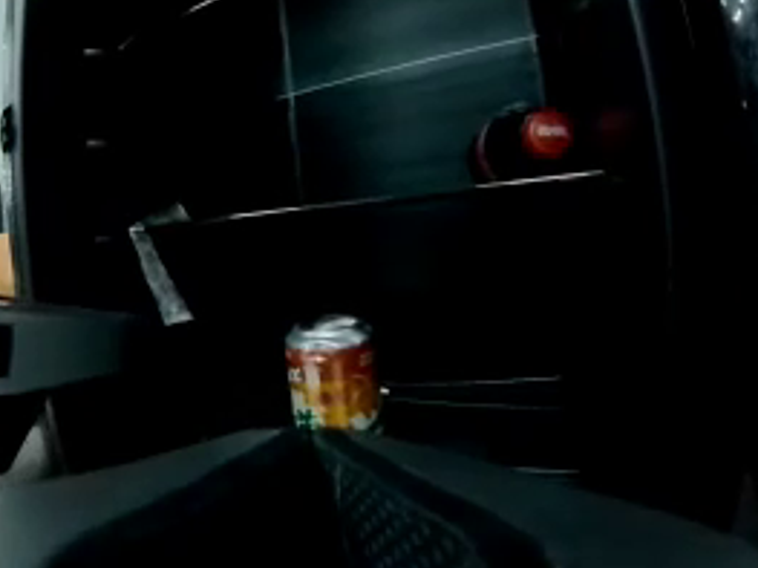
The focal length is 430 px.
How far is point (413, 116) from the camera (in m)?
0.43
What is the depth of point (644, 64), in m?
0.10
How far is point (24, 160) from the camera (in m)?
0.25
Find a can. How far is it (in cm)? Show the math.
Pixel: (332, 376)
Edges: (290, 380), (373, 369)
Apparent size = √((373 − 290)² + (380 − 369)²) = 84 px
True size ≈ 5.6 cm
Distance = focal length × true size / apparent size = 430 × 5.6 / 84 = 28.7 cm
